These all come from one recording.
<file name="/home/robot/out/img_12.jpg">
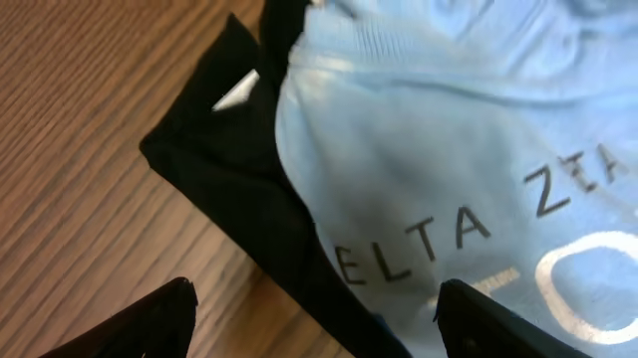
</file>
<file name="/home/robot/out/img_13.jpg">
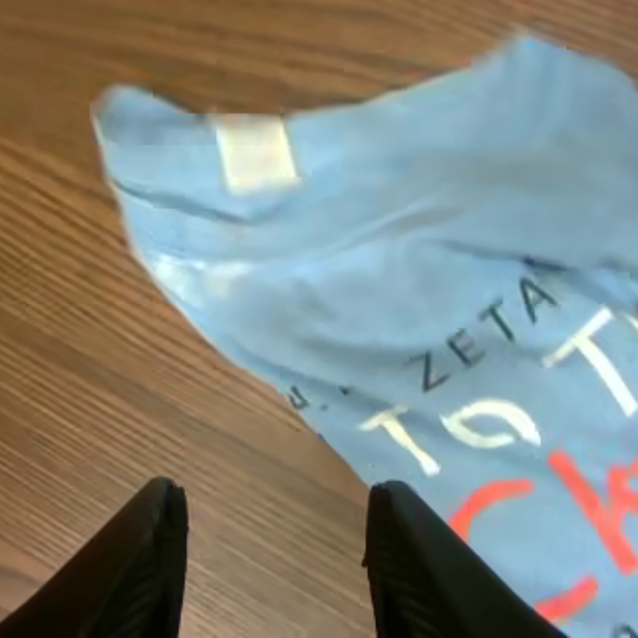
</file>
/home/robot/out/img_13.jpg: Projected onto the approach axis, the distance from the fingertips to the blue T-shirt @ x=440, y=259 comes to 13.9cm.
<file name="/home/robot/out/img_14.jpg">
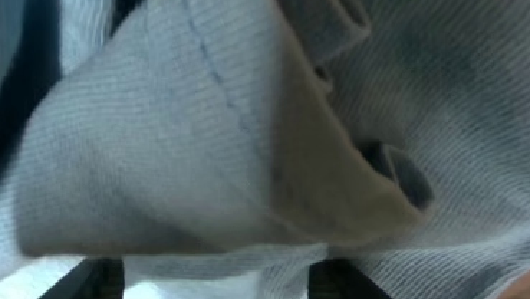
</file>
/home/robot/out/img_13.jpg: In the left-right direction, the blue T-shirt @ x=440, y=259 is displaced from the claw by 5.8cm right.
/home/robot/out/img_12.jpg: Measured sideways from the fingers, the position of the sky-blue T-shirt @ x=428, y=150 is 4.1cm right.
